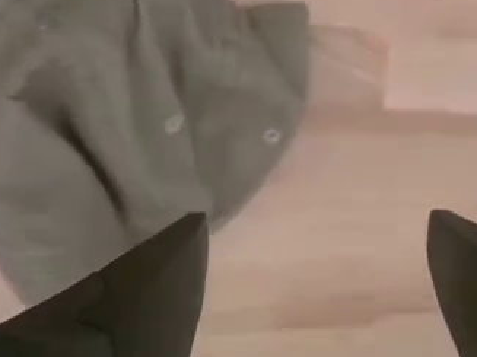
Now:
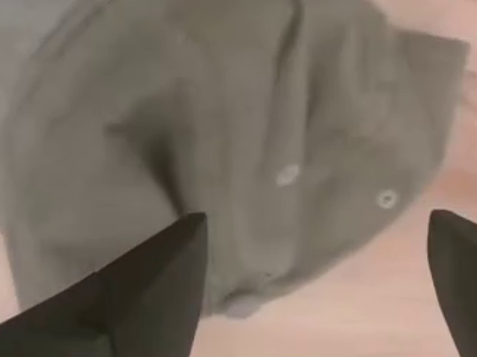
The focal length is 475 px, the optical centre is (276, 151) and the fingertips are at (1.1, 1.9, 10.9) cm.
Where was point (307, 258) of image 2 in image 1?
[222, 197]
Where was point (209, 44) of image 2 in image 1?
[71, 34]
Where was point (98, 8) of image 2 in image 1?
out of view
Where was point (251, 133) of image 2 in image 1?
[126, 92]
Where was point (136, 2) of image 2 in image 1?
[15, 16]
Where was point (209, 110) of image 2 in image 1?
[87, 83]
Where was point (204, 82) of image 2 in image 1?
[77, 62]
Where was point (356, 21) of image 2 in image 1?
[190, 1]
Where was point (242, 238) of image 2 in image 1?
[152, 183]
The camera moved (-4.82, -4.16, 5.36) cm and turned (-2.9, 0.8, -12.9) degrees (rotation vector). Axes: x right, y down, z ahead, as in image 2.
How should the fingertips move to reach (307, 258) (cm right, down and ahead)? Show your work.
Same point in image 1: (222, 197)
Lens distortion: small
With the camera's turn undone = (222, 197) rotated by (2.9, -0.8, 12.9) degrees = (209, 159)
Parallax in y = 159 − 258 = -99 px
Pixels from centre = 159 − 151 = 8 px
Depth = (focal length × move down − pixels from centre × move ahead) / parallax = (475 × (-4.16) − 8 × 5.36) / (-99) = (-1976 − 42.88) / (-99) = -2018.88 / (-99) = 20.4 cm
Right of the camera = (x − centre x) × depth / focal length = (307 − 276) × 20.4 / 475 = 1.3 cm
Down from the camera = (y − centre y) × depth / focal length = (258 − 151) × 20.4 / 475 = 4.6 cm
From the fingertips = (right, down, depth) − fingertips = (1.3, 4.6, 20.4) − (1.1, 1.9, 10.9) = (0.2, 2.7, 9.5) cm
If I closed now, would that point be between the fingertips? no
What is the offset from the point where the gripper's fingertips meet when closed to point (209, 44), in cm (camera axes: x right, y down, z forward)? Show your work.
Same point in image 1: (71, 34)
Lens distortion: small
With the camera's turn undone = (71, 34) rotated by (2.9, -0.8, 12.9) degrees = (95, -37)
Parallax in x = 95 − 209 = -114 px
Pixels from centre = 95 − 276 = -181 px
Depth = (focal length × move right − pixels from centre × move ahead) / parallax = (475 × (-4.82) − (-181) × 5.36) / (-114) = (-2289.5 − (-970.16)) / (-114) = -1319.34 / (-114) = 11.6 cm
Right of the camera = (x − centre x) × depth / focal length = (209 − 276) × 11.6 / 475 = -1.6 cm
Down from the camera = (y − centre y) × depth / focal length = (44 − 151) × 11.6 / 475 = -2.6 cm
From the fingertips = (right, down, depth) − fingertips = (-1.6, -2.6, 11.6) − (1.1, 1.9, 10.9) = (-2.7, -4.5, 0.7) cm
If I closed now, would that point be between the fingertips? no
